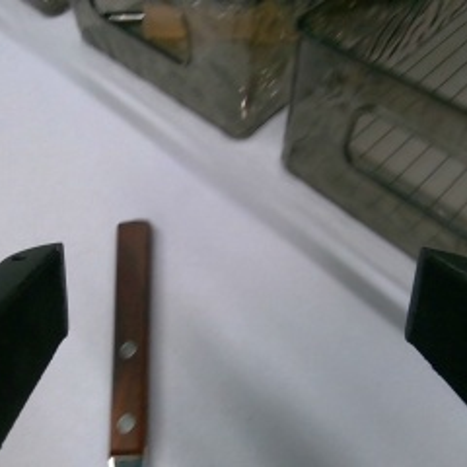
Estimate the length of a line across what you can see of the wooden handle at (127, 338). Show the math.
Physical size ≈ 1.3 cm
Edges: (115, 338), (148, 339)
Size in pixels = √((148 − 115)² + (339 − 338)²) = 33 px
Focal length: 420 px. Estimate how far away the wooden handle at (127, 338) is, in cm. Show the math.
Distance = focal length × physical size ÷ size in pixels = 420 × 1.3 ÷ 33 = 16.5 cm
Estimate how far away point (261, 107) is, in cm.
21.6
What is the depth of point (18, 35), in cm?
29.5
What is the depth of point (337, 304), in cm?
17.3
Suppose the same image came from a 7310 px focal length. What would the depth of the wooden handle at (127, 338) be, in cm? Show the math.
Distance = focal length × physical size ÷ size in pixels = 7310 × 1.3 ÷ 33 = 288.0 cm
